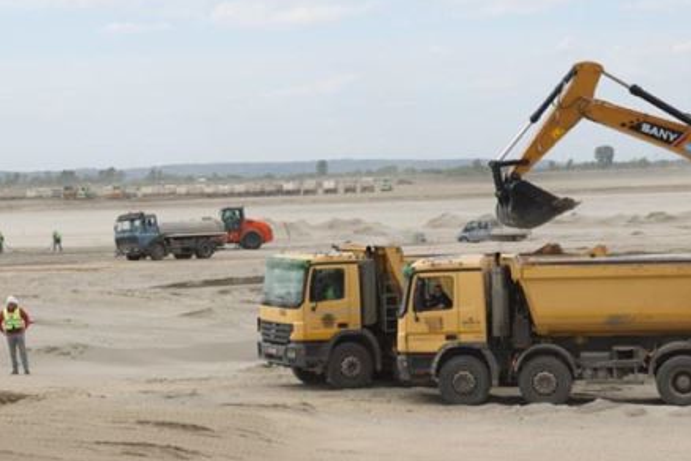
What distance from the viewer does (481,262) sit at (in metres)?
24.2

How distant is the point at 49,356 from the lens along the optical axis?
32.7 metres

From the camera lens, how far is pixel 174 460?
18736mm

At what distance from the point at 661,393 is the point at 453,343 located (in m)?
2.93

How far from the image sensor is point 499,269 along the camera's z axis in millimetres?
24265

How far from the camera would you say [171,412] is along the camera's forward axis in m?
21.3

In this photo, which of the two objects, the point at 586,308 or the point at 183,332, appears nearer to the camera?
the point at 586,308

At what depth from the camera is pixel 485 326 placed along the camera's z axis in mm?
23965

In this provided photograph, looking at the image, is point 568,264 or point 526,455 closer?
point 526,455

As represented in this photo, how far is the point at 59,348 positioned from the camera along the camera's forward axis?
1307 inches

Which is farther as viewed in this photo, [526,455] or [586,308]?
[586,308]

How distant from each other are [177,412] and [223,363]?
419 inches

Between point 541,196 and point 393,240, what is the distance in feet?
127

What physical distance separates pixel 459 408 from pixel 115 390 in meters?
5.37

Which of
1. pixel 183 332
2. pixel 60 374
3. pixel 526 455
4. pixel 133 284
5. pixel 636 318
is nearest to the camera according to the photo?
pixel 526 455

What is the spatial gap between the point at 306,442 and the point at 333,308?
5500 mm

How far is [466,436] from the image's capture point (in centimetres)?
2126

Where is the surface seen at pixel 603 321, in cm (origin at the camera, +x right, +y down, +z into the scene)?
(354, 125, 2368)

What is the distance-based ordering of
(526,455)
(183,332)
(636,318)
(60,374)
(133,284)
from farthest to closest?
(133,284) > (183,332) > (60,374) > (636,318) > (526,455)

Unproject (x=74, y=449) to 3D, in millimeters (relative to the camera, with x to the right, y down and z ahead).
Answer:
(-2978, 2407, 18717)

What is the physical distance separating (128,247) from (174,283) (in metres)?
12.1

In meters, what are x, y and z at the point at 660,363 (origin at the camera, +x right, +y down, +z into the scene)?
(4.29, 1.82, 23.55)

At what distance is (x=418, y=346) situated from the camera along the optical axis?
79.8ft
